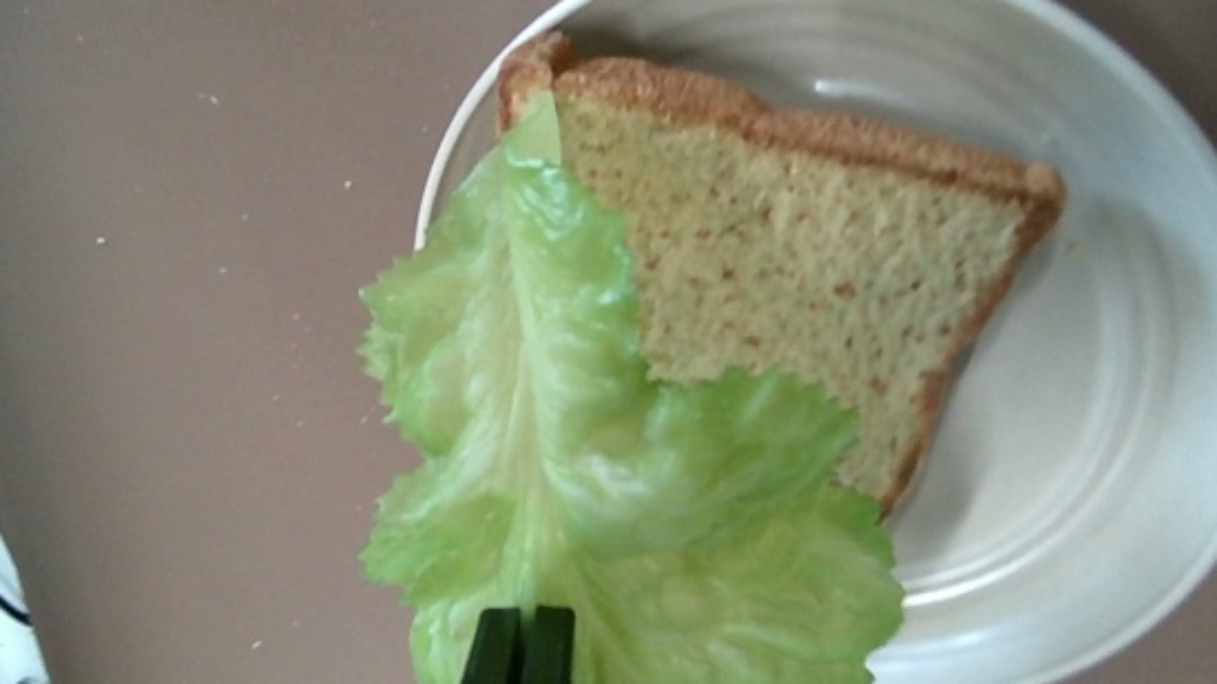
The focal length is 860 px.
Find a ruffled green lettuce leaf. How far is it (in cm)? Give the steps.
Position in the image: (605, 479)
Edge pixels: (414, 668), (727, 372)
Size in pixels = √((727 − 414)² + (668 − 372)²) = 431 px
Actual size ≈ 8.3 cm
Distance = focal length × actual size ÷ size in pixels = 860 × 8.3 ÷ 431 = 16.6 cm
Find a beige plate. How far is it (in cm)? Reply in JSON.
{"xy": [1180, 368], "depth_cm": 17.0}
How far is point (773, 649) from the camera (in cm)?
16.2
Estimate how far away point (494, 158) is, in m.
0.167
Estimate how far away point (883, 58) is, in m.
0.176
